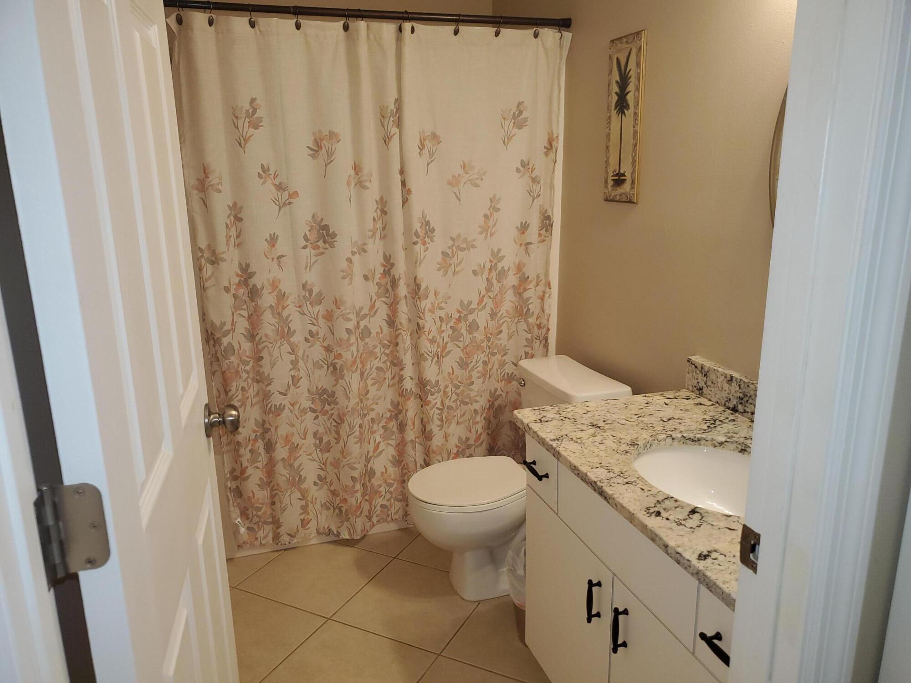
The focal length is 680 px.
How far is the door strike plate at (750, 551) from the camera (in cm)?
88.4
